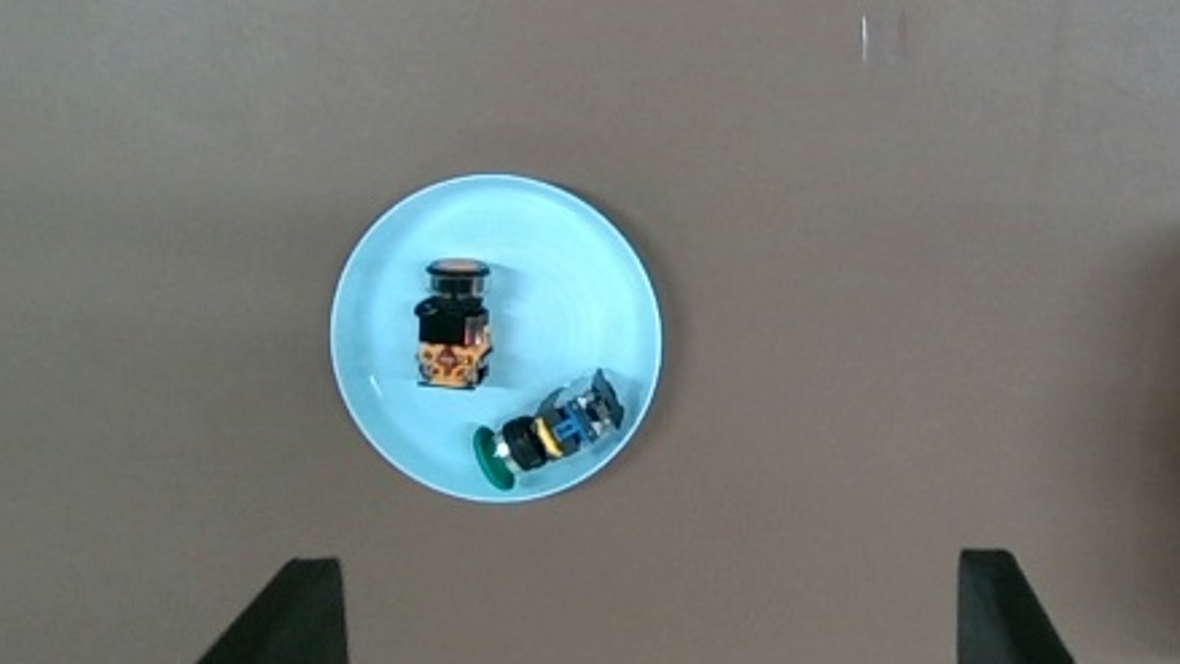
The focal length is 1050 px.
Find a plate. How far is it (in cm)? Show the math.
Position in the image: (573, 307)
Opposite edges: (331, 338), (659, 338)
Span in pixels = 659 - 331 = 328 px
Real span ≈ 18.5 cm
Distance = focal length · real span / span in pixels = 1050 · 18.5 / 328 = 59.2 cm
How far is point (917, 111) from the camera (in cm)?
58.0
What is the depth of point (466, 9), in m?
0.582
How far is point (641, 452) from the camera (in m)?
0.600
